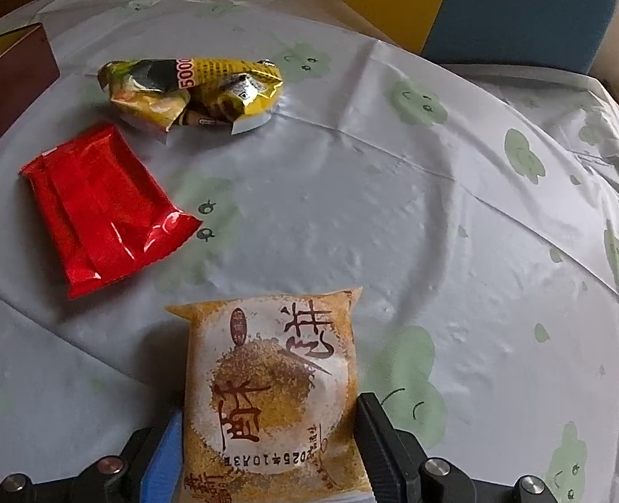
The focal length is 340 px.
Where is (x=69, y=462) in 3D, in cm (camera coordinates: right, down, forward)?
(-8.9, 7.6, 8.7)

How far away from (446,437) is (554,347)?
0.310ft

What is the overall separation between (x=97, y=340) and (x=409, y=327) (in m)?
0.132

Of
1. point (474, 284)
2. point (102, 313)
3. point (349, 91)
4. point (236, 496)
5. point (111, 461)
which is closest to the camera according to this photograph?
point (111, 461)

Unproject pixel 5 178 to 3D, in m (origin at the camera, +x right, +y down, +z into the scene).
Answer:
(-0.177, -0.054, 0.143)

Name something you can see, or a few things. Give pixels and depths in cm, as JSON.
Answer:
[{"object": "red packet", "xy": [102, 209], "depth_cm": 12.8}, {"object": "pale tablecloth", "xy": [442, 230], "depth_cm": 17.6}, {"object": "orange pastry packet", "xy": [269, 397], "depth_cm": 9.5}, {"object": "crumpled yellow packet", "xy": [192, 91], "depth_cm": 17.9}]

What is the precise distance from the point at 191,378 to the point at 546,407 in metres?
0.174

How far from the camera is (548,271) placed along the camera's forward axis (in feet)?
0.598

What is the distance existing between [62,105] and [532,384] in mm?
335

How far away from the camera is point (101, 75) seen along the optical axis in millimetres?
165

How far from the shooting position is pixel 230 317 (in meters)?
0.109

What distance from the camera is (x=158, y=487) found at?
6.4 cm

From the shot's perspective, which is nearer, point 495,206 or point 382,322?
point 382,322

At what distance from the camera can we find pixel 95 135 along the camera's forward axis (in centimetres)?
15.3

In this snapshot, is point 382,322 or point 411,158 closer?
point 382,322

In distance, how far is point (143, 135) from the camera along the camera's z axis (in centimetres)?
17.3

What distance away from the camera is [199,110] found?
18.0cm

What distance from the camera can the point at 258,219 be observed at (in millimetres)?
157
